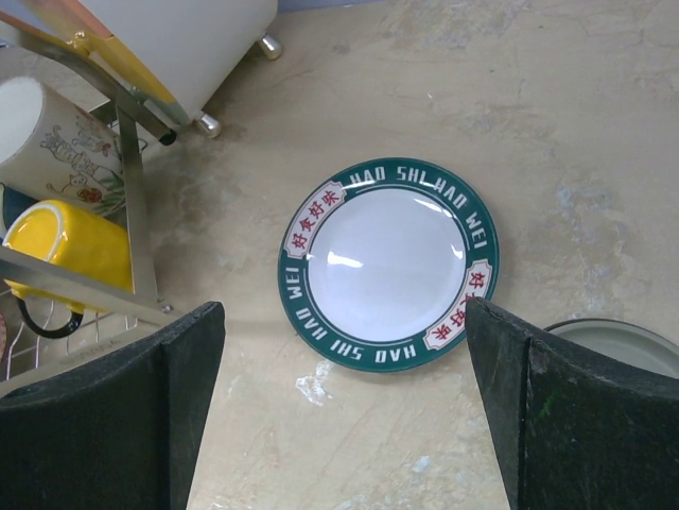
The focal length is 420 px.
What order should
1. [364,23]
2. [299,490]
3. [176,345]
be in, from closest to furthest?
[176,345], [299,490], [364,23]

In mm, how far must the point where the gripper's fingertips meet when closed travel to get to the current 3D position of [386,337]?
222

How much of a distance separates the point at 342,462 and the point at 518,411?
28.2 cm

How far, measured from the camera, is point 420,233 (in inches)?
15.16

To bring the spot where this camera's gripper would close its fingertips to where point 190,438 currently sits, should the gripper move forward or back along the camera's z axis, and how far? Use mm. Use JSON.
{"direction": "back", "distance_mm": 34}

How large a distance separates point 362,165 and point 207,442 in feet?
0.993

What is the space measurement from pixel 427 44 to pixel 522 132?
0.157 metres

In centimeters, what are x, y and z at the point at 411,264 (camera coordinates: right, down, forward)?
(5.9, 0.3, 37.9)

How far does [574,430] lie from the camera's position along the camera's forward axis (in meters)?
0.078

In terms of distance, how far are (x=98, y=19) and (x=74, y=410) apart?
1.210 ft

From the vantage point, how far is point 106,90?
44.3cm

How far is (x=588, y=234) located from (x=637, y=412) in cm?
33.2

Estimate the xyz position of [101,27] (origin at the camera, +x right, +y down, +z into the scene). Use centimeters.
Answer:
(-19.9, -18.9, 33.3)

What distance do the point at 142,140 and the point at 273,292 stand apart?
0.835 feet

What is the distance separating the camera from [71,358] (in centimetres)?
38.7

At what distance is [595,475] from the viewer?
73mm

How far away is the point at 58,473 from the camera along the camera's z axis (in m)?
0.065

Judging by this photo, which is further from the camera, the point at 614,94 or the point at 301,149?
the point at 301,149

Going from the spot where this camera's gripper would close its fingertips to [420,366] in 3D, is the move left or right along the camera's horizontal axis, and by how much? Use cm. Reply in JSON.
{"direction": "right", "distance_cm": 6.0}

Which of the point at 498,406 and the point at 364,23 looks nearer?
the point at 498,406

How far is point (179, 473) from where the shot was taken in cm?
10.8

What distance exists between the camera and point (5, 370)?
43.1 centimetres

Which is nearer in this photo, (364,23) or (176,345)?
(176,345)

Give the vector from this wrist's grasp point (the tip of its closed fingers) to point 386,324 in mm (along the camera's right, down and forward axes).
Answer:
(36, 40, 219)

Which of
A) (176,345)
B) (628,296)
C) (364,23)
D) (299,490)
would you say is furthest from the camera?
(364,23)

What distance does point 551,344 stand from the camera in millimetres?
97

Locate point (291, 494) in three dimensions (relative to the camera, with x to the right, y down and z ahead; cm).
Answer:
(-4.7, 19.9, 35.3)
